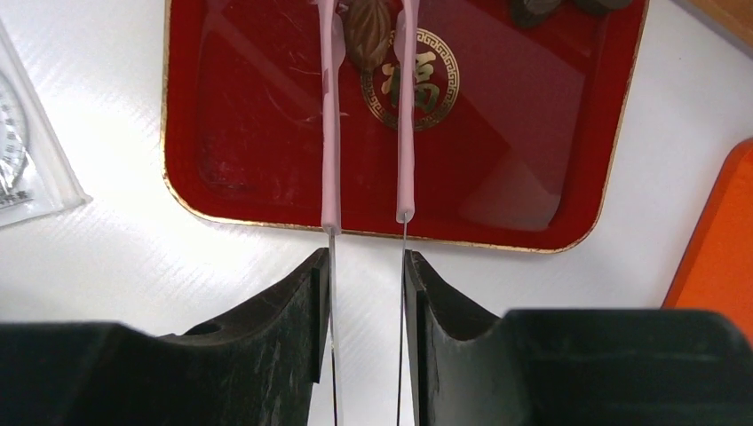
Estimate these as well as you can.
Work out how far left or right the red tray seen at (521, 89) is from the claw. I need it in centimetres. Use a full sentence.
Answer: Compared with the fingertips, the red tray seen at (521, 89) sits off to the side by 8.5 centimetres right.
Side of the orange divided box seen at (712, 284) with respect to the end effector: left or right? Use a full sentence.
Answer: The side of the gripper that the orange divided box seen at (712, 284) is on is the right.
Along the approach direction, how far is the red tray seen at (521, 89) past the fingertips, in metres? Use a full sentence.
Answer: Moving straight along its axis, the tool tip reaches the level of the red tray seen at (521, 89) after 0.116 metres.
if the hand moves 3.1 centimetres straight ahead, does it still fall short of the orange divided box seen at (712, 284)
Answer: Yep.
